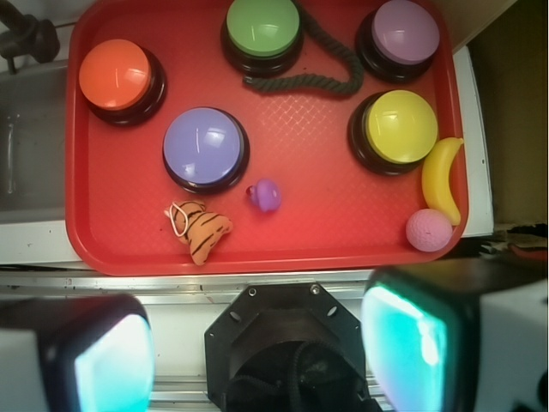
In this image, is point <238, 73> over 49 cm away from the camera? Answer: no
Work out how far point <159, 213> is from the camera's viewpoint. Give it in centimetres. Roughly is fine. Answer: around 29 cm
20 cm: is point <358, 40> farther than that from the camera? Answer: yes
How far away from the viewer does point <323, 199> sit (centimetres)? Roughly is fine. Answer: around 29 cm
